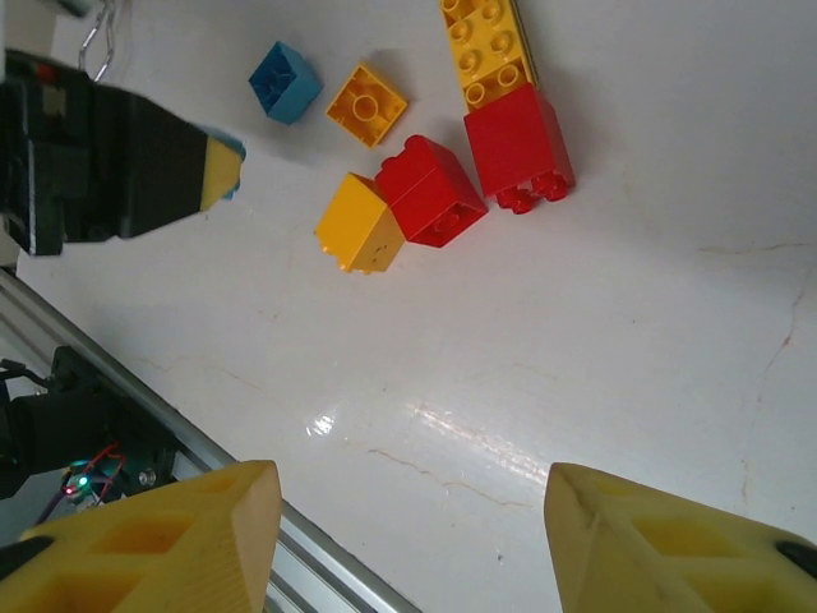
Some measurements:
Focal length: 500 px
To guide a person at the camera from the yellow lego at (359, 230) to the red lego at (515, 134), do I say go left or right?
right
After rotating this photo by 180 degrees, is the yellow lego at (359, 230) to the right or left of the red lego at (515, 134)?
right
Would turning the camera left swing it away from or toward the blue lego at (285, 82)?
toward
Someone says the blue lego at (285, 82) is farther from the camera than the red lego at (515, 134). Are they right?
yes
